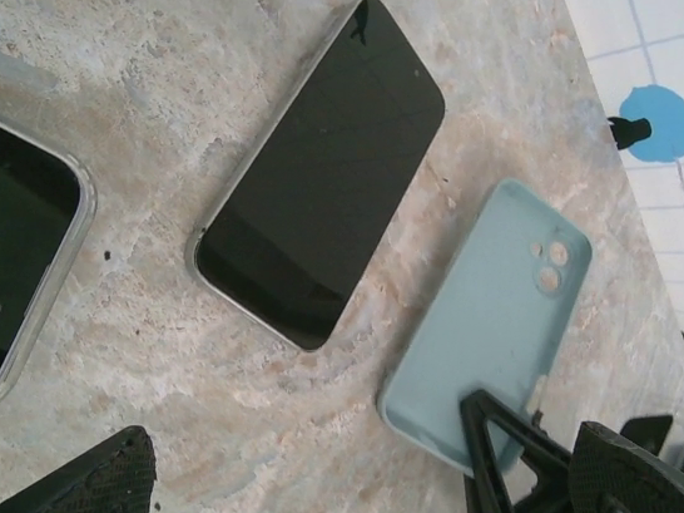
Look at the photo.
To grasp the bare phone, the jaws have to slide left.
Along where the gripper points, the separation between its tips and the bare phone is 126 millimetres.
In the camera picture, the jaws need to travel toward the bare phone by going up.
